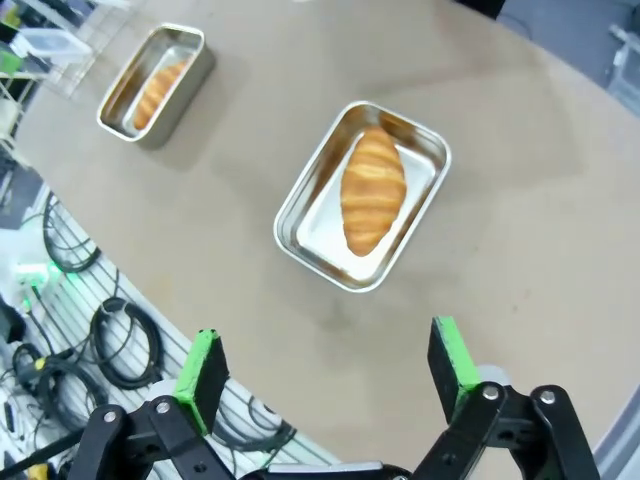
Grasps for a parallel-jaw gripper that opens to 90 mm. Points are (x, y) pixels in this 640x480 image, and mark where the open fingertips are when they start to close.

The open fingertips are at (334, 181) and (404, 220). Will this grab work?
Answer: Yes

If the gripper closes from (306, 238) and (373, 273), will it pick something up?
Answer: No

